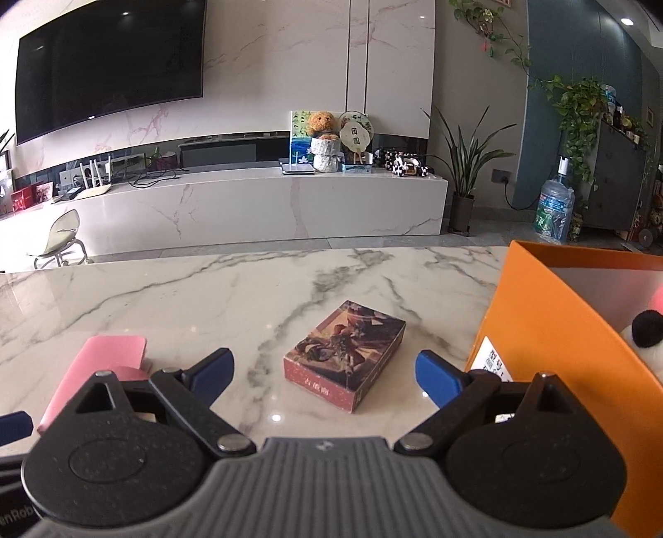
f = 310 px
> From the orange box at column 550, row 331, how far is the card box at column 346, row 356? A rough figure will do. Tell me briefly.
Roughly 5 inches in a straight line.
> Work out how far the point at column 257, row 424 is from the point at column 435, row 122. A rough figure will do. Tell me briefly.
approx 70 inches
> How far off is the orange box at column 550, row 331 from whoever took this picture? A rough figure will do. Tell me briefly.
Approximately 5 inches.
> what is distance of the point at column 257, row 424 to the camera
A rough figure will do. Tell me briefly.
About 7 inches from the camera.
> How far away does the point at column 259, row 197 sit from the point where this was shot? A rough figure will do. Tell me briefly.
I'd estimate 51 inches.
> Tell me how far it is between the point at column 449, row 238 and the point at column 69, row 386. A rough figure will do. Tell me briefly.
It comes to 65 inches.
